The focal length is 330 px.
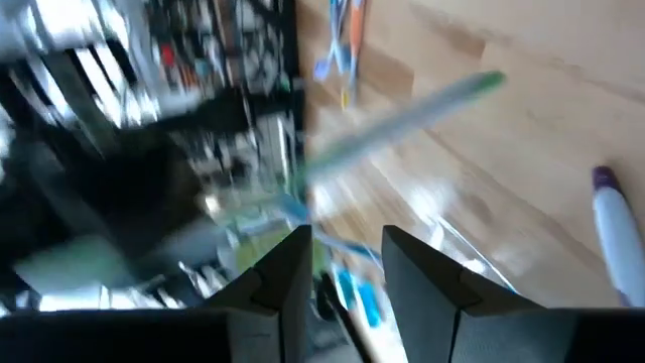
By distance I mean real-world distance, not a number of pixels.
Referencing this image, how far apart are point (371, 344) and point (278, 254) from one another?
64.8cm

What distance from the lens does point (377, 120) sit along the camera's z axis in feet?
1.196

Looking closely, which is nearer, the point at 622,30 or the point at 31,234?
the point at 622,30

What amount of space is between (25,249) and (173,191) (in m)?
0.081

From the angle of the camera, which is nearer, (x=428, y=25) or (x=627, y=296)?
(x=627, y=296)

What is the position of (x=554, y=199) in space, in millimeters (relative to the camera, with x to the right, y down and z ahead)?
(133, 9, 187)

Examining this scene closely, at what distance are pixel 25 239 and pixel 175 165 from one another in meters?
0.085

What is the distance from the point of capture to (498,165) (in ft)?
0.721

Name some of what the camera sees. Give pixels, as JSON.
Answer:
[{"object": "slim green-tipped stick", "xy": [423, 111]}]

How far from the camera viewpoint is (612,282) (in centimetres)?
16.9

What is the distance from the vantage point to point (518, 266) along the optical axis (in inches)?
9.01

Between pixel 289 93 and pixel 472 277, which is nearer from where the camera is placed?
pixel 472 277

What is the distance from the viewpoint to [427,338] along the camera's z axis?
70 millimetres

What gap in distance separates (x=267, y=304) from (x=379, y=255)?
0.437m

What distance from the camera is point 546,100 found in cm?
17.5

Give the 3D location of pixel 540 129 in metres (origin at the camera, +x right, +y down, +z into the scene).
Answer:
(0.122, -0.031, 0.183)

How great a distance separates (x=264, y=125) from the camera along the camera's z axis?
602mm

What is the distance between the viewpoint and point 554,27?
0.527 ft
